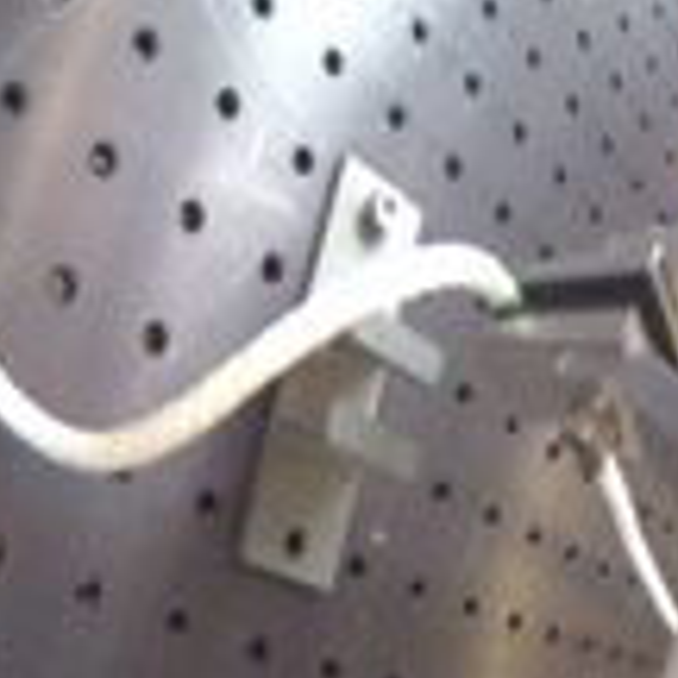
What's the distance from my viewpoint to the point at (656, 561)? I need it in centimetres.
In this image, the depth of the point at (656, 561) is roughly 28.0 cm.
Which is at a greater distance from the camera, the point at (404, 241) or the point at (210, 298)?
Out of the point at (404, 241) and the point at (210, 298), the one further from the camera is the point at (404, 241).
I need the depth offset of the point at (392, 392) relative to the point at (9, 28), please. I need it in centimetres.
The point at (392, 392) sits deeper in the scene than the point at (9, 28), by 6.1 cm.
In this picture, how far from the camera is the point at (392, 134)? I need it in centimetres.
The camera is separated from the point at (392, 134) by 19.3 cm.
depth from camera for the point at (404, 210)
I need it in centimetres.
The z-distance from the camera to the point at (404, 210) is 19.1 cm.
